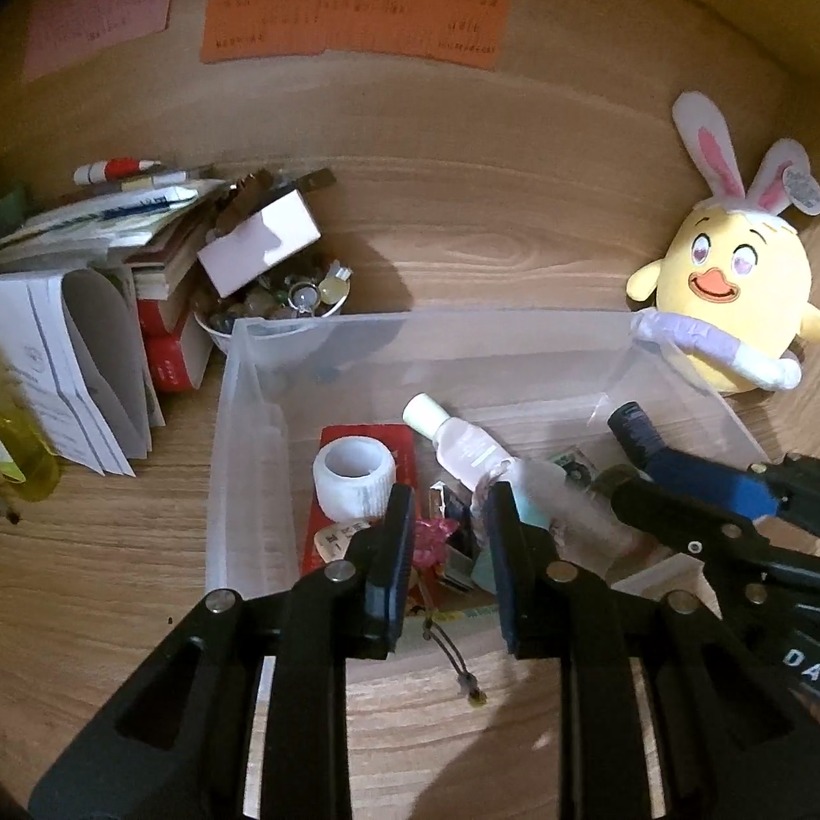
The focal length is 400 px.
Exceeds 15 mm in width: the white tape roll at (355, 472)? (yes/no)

yes

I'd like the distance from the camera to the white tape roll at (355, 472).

18.1 cm

